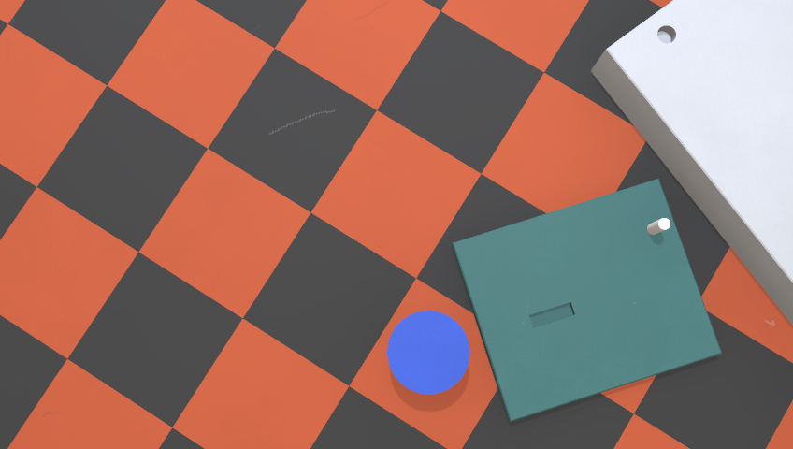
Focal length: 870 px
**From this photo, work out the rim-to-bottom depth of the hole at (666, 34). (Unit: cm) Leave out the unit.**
0.6

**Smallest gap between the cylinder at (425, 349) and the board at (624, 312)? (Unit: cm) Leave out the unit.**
0.7

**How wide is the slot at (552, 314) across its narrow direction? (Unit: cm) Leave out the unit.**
0.5

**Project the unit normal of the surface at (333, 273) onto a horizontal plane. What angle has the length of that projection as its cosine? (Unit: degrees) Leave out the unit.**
90

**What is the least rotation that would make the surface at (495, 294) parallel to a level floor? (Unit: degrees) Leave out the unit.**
0

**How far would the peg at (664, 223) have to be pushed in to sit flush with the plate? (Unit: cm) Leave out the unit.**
1.5

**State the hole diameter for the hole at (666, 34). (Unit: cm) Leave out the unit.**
0.7

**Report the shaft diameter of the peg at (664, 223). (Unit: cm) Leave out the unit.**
0.4

